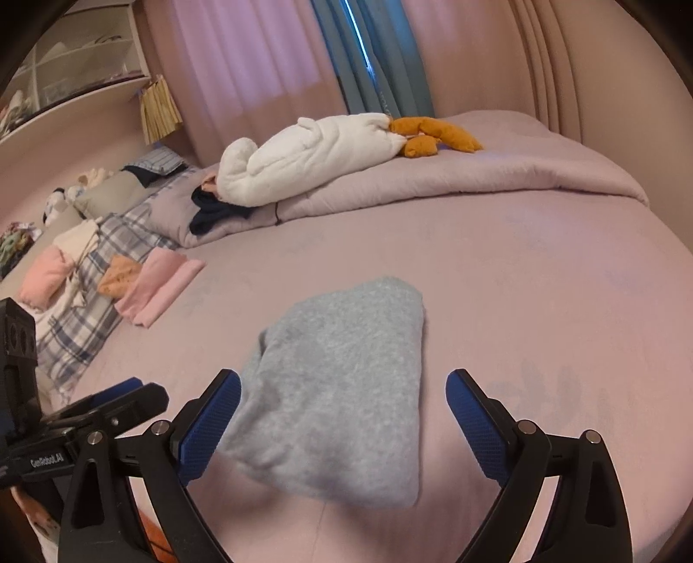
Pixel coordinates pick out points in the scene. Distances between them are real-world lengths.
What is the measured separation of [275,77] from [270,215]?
97.6cm

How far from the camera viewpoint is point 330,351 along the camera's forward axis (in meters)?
0.28

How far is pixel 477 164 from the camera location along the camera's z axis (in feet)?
1.68

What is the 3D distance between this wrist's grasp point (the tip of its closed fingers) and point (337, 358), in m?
0.14

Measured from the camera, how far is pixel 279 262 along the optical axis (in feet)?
1.83

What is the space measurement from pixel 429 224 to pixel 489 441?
0.48 metres

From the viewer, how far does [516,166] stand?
1.542 feet

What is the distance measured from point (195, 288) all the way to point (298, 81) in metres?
1.18

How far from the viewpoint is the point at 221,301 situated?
0.51 meters

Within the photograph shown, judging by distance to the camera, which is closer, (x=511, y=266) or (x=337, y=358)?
(x=337, y=358)

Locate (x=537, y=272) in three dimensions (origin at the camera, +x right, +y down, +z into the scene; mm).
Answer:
(284, -36, 323)

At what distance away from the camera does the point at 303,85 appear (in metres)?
1.05

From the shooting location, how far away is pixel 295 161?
598mm

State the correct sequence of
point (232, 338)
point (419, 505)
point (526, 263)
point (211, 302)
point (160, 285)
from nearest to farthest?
point (419, 505)
point (526, 263)
point (232, 338)
point (211, 302)
point (160, 285)

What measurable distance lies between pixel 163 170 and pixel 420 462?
60.21 inches

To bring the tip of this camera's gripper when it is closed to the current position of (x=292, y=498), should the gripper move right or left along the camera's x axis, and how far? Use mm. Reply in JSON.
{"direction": "left", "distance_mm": 52}

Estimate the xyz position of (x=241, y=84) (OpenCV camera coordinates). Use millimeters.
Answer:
(-585, -1178, 1048)

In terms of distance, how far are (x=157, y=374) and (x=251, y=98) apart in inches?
56.95

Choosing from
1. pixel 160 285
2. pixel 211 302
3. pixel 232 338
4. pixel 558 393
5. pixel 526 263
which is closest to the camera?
pixel 558 393

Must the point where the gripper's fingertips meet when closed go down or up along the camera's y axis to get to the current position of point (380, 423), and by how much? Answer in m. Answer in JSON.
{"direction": "down", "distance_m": 0.070}

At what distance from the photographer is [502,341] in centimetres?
26.7

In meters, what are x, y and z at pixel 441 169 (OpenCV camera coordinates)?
(0.219, -0.295, 0.544)

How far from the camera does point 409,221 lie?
533 mm

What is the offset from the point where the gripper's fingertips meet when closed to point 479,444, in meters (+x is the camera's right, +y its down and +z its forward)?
(0.047, 0.017, -0.052)

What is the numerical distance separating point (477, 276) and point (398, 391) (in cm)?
22.6

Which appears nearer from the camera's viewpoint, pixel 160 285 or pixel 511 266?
pixel 511 266

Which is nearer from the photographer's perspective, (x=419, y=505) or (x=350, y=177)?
(x=419, y=505)
